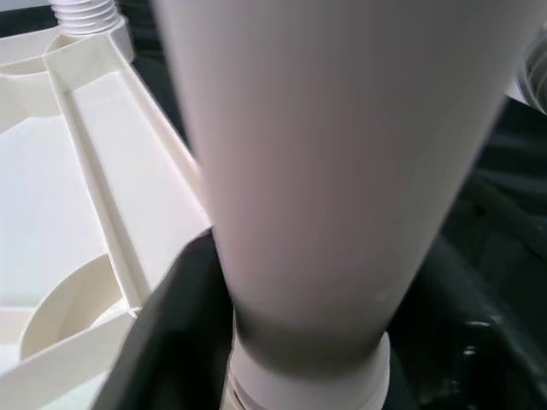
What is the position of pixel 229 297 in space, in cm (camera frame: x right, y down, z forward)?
(-0.9, 1.9, 6.7)

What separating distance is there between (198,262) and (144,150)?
0.606 ft

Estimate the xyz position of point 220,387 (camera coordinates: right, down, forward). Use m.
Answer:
(-0.010, 0.034, 0.063)

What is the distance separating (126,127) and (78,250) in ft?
0.353

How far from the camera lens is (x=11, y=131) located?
25.9 cm

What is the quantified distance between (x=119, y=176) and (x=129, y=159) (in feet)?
0.055

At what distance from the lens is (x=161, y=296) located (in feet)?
0.199

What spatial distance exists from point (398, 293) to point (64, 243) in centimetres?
17.9

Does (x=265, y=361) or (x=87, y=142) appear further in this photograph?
(x=87, y=142)

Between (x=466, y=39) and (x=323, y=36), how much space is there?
17mm

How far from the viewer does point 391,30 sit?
3.9 centimetres

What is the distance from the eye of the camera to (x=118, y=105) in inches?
10.63

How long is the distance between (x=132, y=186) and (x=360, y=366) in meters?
0.173

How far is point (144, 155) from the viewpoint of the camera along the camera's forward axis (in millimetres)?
226

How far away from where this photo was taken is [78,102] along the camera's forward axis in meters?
0.273

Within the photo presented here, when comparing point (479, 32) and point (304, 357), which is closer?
point (479, 32)

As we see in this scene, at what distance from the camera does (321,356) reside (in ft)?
0.216

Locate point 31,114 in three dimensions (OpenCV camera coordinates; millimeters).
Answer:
(-192, -69, 273)

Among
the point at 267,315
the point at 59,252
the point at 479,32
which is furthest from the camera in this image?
the point at 59,252

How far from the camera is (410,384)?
65 millimetres

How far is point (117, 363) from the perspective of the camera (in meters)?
0.058

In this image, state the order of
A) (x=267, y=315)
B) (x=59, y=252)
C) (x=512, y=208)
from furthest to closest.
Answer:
(x=512, y=208) > (x=59, y=252) > (x=267, y=315)

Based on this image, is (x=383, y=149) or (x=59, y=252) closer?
(x=383, y=149)
